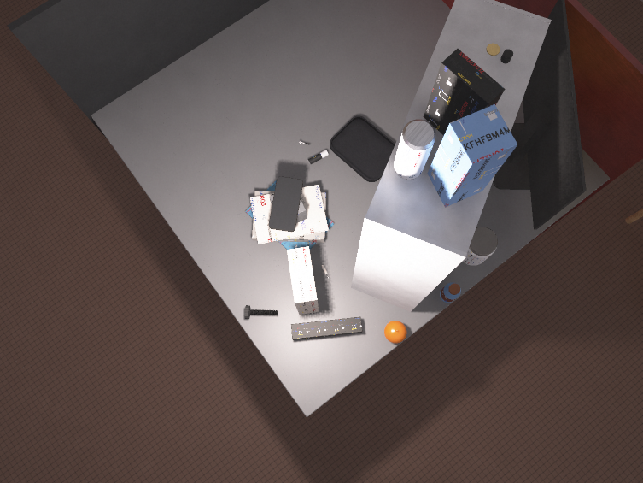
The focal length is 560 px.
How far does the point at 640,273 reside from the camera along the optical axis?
2.404m

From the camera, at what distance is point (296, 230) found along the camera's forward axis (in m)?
1.643

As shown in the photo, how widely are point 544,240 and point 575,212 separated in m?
0.196

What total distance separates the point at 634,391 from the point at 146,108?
7.095ft

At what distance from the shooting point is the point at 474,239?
155.4 cm

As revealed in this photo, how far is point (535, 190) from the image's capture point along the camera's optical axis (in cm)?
158.4

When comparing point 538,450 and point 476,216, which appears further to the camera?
point 538,450

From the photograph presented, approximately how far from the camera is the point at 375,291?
5.093ft

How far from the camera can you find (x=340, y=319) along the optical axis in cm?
159.2

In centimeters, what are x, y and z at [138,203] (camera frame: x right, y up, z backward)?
(-81.4, 17.1, -252.1)

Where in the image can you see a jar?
(481, 246)

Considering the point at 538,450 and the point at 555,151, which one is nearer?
the point at 555,151

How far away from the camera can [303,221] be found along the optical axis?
1.650 metres

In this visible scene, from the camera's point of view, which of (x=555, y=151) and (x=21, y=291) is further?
(x=21, y=291)

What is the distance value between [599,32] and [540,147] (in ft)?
1.033

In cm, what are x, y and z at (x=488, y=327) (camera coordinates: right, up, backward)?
(70.3, -36.2, -235.5)

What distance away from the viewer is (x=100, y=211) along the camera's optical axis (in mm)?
2513

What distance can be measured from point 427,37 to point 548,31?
0.458 m

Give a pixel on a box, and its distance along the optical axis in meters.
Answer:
(302,280), 1.435 meters
